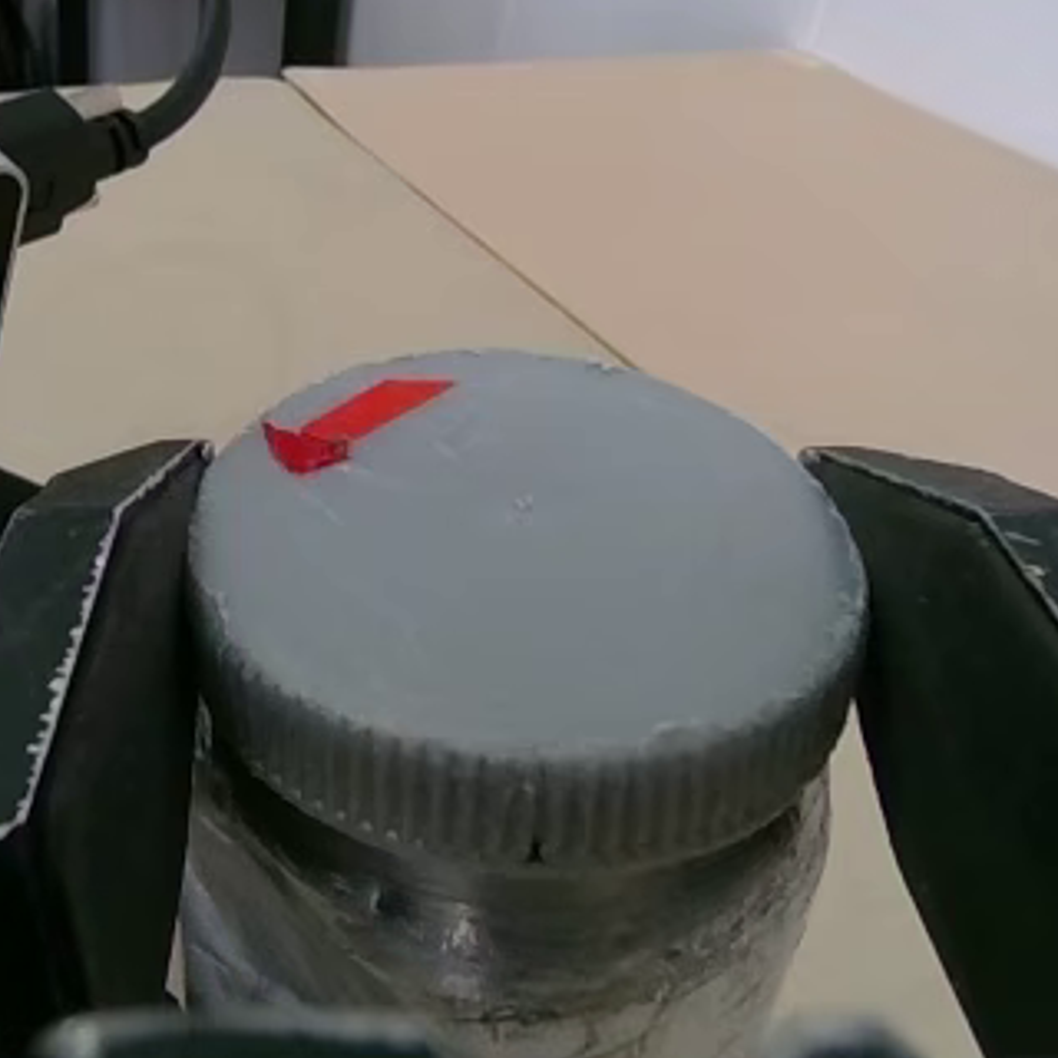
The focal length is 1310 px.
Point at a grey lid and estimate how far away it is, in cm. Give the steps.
Position in the image: (547, 629)
Opposite edges: (196, 608), (864, 608)
Size in the image = 864 − 196 = 668 px
True size ≈ 4.3 cm
Depth = focal length × true size / size in the image = 1310 × 4.3 / 668 = 8.4 cm
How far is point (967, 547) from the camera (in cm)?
7.8
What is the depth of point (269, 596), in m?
0.083
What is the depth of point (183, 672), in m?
0.087
